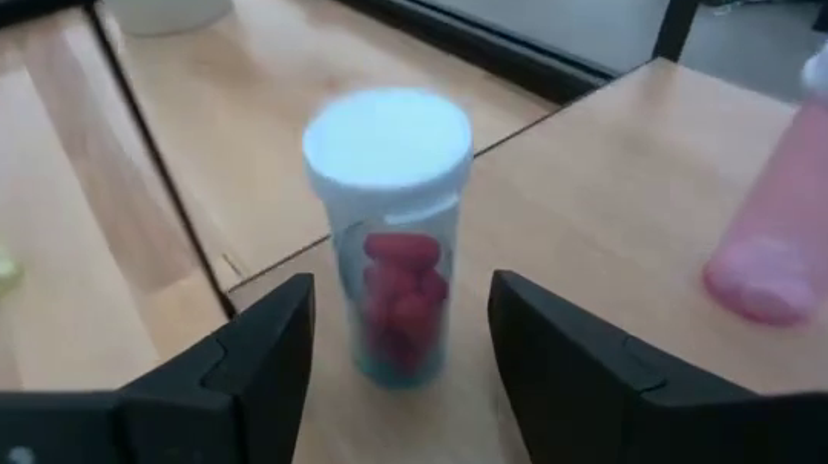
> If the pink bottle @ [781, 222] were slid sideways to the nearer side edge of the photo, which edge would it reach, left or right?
right
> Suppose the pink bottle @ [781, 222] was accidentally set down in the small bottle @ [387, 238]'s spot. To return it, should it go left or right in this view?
right
